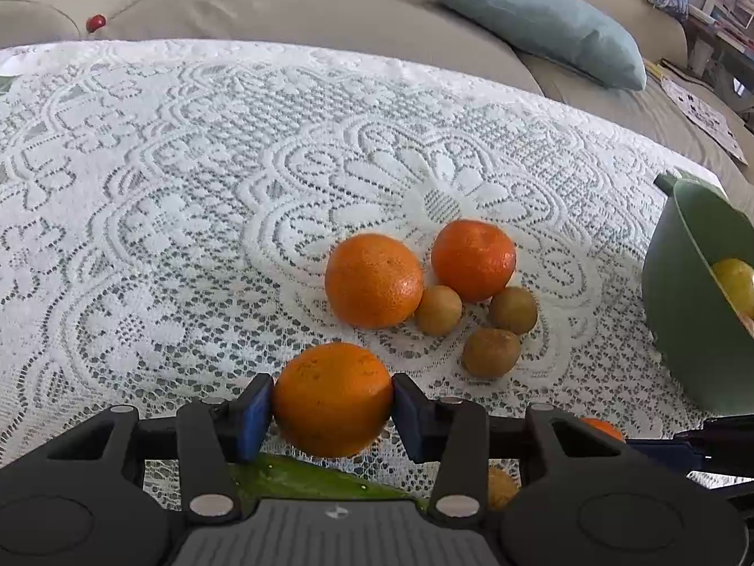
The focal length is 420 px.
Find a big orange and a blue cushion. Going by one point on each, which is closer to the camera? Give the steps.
Big orange: pixel (332, 399), depth ≈ 12.8 cm
Blue cushion: pixel (535, 16), depth ≈ 56.4 cm
Compare the depths: 12.8 < 56.4
Closer to the camera: big orange
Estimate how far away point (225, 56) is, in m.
0.395
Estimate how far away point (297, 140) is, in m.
0.305
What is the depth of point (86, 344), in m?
0.176
